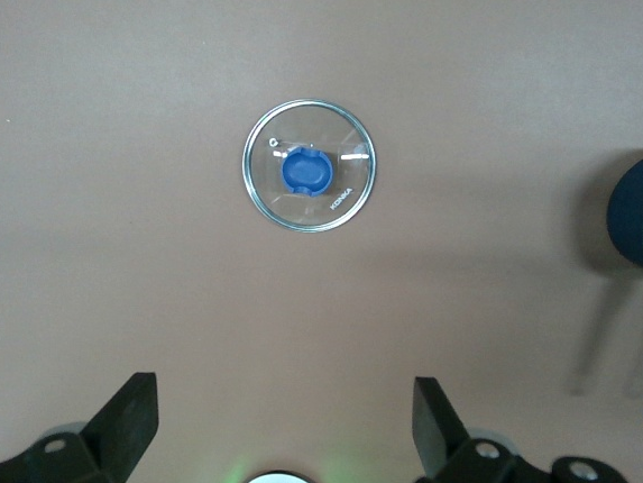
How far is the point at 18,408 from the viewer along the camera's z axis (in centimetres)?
67.5

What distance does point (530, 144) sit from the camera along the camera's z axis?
1.804 ft

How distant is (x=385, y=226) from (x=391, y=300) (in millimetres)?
106

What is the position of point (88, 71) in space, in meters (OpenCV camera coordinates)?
(-0.299, -0.218, 0.545)

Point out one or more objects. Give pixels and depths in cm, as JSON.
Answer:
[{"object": "lid", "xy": [310, 167], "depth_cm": 51.1}]

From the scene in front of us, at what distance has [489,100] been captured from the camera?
53.8 cm

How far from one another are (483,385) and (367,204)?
0.318 m

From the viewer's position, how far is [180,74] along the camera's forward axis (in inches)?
21.35

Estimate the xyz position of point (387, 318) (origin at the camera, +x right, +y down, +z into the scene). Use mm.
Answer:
(93, 108, 616)

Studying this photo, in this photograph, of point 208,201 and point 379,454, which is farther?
point 379,454

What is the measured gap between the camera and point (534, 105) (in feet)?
1.764

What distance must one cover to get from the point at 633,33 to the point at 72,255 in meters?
0.776

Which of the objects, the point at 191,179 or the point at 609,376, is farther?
the point at 609,376

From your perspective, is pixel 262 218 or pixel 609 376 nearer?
pixel 262 218

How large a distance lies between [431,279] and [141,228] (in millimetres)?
404

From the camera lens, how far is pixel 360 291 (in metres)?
0.607

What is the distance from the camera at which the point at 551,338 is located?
0.615 metres

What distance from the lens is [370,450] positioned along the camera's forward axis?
0.672m
